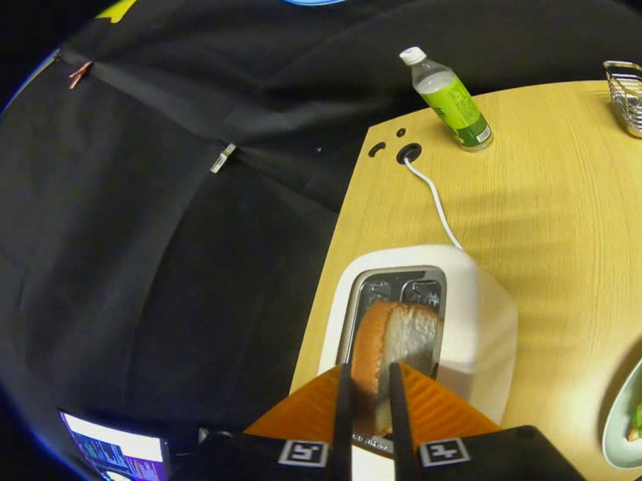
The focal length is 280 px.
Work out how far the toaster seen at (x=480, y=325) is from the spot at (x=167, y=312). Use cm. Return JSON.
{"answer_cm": 73.3}
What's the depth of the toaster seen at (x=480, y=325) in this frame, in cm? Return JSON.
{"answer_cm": 13.4}
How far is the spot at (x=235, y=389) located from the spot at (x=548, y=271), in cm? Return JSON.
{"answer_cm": 82.6}
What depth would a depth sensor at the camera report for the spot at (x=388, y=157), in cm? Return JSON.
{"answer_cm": 53.6}
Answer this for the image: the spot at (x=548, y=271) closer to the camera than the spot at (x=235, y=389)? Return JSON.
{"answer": true}
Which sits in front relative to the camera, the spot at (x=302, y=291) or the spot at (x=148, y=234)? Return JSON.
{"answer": "spot at (x=148, y=234)"}
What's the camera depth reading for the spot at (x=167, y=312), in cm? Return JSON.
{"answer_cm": 64.4}
